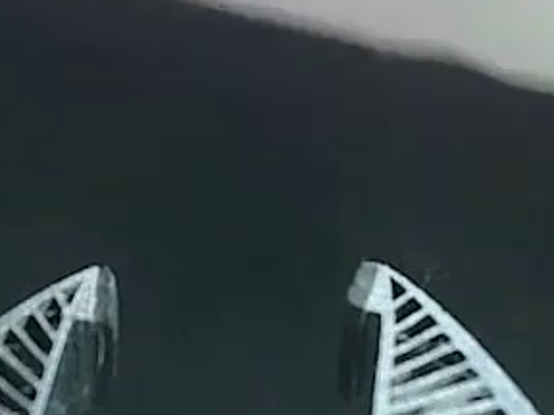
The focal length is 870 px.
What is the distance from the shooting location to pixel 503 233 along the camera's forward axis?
506 millimetres

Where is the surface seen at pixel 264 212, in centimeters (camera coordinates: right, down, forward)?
(-0.8, 0.3, 54.4)

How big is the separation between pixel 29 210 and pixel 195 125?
129mm

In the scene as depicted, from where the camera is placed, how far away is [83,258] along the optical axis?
1.771 ft

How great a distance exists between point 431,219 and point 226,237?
0.392ft

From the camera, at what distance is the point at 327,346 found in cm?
47.4

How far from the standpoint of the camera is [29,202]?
0.581 m

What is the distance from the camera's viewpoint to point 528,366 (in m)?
0.452

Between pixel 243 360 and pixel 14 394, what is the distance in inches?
14.96

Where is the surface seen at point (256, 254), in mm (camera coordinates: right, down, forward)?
(-12, 28, 523)

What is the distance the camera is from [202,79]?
2.096 ft

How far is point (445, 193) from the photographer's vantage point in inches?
20.89

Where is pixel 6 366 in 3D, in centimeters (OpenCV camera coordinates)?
(-3.4, 2.0, 10.9)

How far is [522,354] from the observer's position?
456 millimetres

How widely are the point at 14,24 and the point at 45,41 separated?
1.31 inches

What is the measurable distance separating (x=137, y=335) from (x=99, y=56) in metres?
0.276

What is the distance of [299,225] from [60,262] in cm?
15.1

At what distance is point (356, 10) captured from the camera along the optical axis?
515 millimetres
